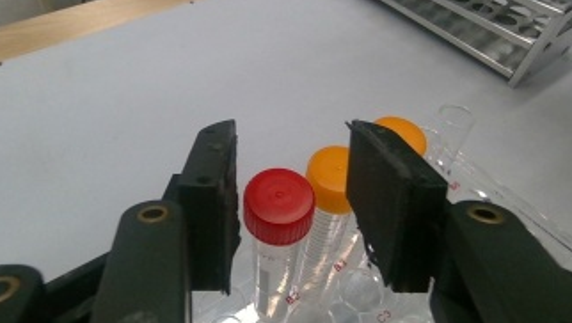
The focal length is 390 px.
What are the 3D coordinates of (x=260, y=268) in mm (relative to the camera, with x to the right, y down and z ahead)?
(-9, 37, 133)

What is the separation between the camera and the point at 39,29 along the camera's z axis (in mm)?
398

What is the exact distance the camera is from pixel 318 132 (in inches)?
11.98

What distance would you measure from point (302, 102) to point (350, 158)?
0.718 feet

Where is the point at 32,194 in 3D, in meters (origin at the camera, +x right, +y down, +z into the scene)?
(-0.170, 0.022, 0.246)

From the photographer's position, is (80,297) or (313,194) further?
(313,194)

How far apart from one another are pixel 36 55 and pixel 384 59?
32.9 cm

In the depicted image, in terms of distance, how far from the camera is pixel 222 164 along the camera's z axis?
0.085 m

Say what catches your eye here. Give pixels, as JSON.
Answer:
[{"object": "red-capped clear tube", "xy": [279, 219]}]

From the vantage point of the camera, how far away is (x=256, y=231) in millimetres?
113

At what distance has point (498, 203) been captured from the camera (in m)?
0.274

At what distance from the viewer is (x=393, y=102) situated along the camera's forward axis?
333 mm

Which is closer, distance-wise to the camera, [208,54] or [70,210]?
[70,210]

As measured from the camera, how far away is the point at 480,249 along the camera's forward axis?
65 millimetres

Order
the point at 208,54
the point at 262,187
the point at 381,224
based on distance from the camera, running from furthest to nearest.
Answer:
the point at 208,54 → the point at 262,187 → the point at 381,224

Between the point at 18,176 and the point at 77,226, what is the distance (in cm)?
6.5

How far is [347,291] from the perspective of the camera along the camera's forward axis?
0.211 meters

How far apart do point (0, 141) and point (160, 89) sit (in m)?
0.127
